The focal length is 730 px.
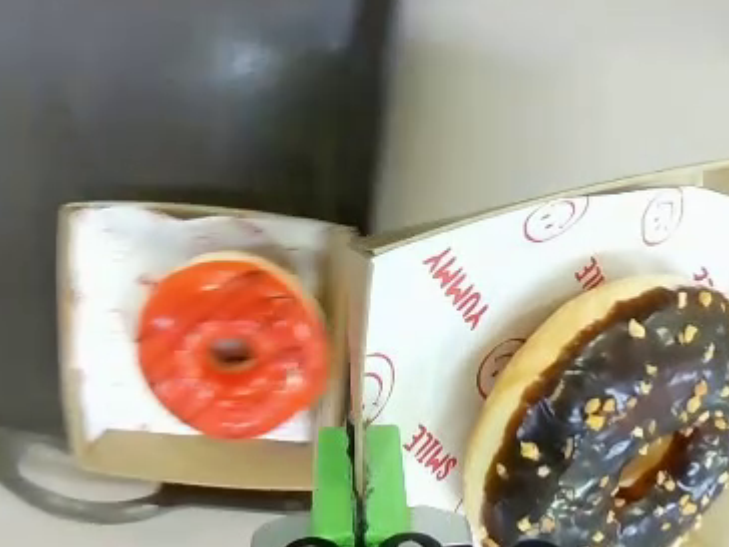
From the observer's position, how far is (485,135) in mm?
345

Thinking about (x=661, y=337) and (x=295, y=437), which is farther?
(x=295, y=437)

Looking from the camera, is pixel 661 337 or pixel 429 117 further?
pixel 429 117

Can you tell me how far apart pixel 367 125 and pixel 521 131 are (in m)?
0.077

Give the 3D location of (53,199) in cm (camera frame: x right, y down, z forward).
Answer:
(-15.4, -3.6, 33.5)

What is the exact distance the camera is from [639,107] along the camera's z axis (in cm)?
34.4

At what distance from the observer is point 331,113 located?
0.331m

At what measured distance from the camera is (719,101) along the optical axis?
1.134ft

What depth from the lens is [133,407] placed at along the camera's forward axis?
0.355 metres

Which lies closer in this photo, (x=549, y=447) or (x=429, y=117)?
(x=549, y=447)

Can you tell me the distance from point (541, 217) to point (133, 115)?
24.3cm

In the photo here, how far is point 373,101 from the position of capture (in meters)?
0.327

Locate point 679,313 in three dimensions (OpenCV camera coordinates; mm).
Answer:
(68, 9, 146)

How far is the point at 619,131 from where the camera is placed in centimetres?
34.8

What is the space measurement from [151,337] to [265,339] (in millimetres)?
54

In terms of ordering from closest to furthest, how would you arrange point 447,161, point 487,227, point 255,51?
point 487,227
point 255,51
point 447,161

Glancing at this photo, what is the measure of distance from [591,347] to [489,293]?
0.077ft

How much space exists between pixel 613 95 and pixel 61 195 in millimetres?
279

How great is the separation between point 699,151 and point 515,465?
275 mm

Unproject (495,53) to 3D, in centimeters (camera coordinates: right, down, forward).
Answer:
(6.2, -10.5, 33.1)

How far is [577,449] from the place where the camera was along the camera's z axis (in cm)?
14.2

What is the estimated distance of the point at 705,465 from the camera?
0.159 metres

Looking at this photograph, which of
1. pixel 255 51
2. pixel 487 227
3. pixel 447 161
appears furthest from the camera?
pixel 447 161
